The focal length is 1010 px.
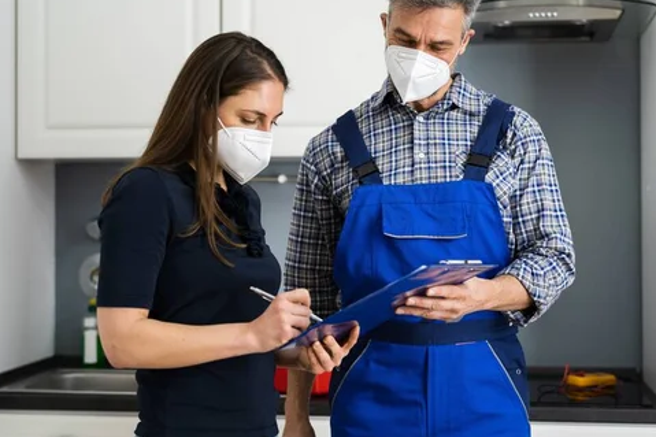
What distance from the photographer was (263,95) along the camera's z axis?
4.87 ft

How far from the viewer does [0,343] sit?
9.02ft

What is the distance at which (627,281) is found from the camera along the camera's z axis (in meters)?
2.88

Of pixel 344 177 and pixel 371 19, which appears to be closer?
pixel 344 177

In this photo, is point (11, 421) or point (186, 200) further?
point (11, 421)

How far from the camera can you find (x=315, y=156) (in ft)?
5.87

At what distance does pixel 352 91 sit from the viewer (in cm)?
266

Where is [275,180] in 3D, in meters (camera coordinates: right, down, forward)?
(-0.15, -0.11, 2.94)

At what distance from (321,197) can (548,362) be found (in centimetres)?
138

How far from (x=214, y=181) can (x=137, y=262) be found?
0.19 metres

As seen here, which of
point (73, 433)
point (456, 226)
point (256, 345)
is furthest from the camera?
point (73, 433)

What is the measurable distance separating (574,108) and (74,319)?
1.65 metres

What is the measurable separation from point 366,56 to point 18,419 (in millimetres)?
1285

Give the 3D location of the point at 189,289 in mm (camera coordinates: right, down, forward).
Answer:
(-188, 97, 1376)

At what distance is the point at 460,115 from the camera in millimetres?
1708

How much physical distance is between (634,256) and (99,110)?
1.56 m

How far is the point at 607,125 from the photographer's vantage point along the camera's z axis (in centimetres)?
288

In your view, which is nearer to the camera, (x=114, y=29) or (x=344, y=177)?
(x=344, y=177)

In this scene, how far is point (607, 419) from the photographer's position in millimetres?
2376

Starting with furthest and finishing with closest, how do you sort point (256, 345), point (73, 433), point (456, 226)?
point (73, 433), point (456, 226), point (256, 345)

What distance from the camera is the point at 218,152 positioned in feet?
4.84

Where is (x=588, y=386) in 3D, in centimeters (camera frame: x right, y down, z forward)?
(67, 43, 258)

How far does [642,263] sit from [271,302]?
1.74m
